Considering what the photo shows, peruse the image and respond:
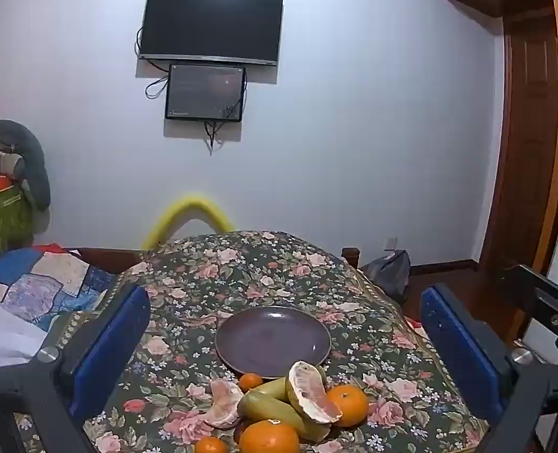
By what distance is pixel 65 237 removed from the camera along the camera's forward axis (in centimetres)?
160.0

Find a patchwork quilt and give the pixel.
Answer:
[31,286]

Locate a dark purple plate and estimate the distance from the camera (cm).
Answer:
(273, 340), 54.8 cm

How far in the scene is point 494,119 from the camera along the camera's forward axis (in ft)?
6.429

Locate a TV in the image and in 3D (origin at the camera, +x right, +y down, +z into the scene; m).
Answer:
(211, 25), at (-0.345, -0.995, 1.373)

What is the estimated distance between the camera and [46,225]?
154.9 cm

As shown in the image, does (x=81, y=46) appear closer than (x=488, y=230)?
Yes

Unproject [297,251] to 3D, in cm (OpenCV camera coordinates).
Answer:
(5.6, 7.4, 97.1)

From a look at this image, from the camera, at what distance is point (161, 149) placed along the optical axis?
1588 millimetres

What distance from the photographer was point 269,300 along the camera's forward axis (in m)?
0.749

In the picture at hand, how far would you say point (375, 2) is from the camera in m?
1.545

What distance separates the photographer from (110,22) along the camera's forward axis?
1.308m

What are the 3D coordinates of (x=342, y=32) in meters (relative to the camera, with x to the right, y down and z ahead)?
(0.356, -1.083, 1.575)

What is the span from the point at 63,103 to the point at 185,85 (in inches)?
28.30

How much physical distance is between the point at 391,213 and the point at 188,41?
1.566m

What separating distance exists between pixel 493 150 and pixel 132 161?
243.6 centimetres

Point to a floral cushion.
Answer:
(253, 275)

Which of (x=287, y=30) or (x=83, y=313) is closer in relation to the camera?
(x=83, y=313)

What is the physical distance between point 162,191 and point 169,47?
755mm

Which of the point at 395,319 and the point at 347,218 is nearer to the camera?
the point at 395,319

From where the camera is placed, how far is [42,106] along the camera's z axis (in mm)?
1354
